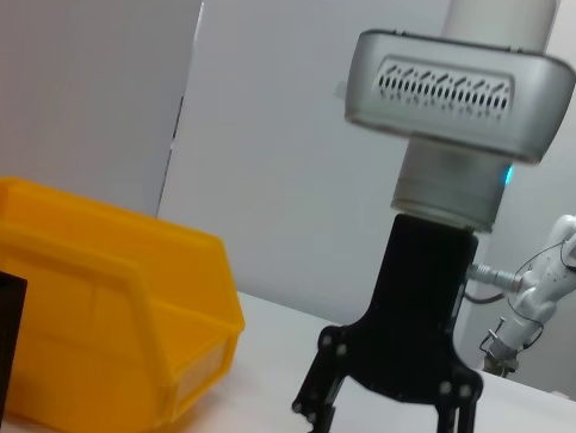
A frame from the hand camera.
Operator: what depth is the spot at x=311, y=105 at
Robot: around 0.86 m
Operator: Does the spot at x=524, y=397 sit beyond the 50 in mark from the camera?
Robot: no
